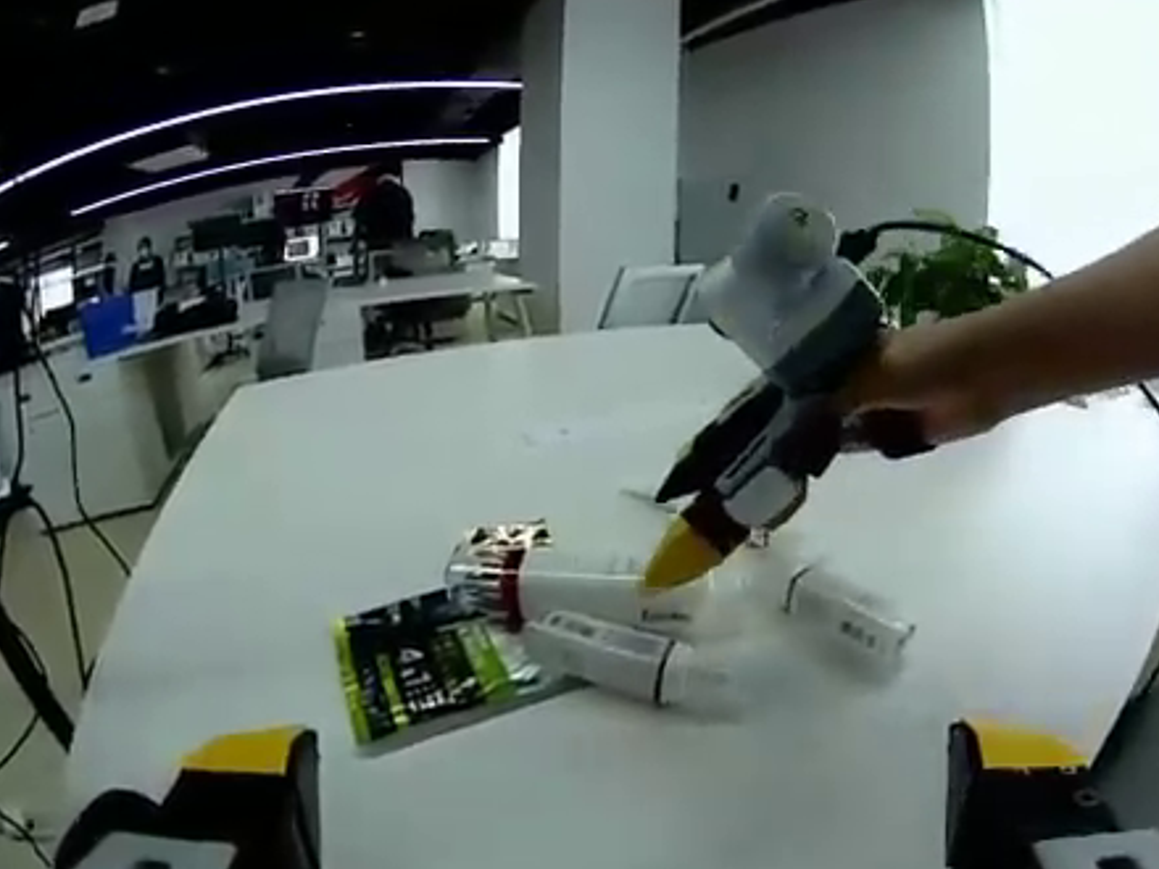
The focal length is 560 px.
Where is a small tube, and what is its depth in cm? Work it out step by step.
Position in the image: (620, 659)
Opposite edges: (525, 630), (724, 690)
Apparent size = sqrt((724 - 525)^2 + (690 - 630)^2) = 208 px
True size ≈ 11.3 cm
Depth = focal length * true size / apparent size = 560 * 11.3 / 208 = 30.4 cm
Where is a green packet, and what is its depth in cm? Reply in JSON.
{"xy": [428, 667], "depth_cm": 29.9}
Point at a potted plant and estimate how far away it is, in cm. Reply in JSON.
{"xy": [944, 272], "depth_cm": 91.8}
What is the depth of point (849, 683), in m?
0.298
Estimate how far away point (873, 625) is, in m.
0.310
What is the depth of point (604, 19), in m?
2.276
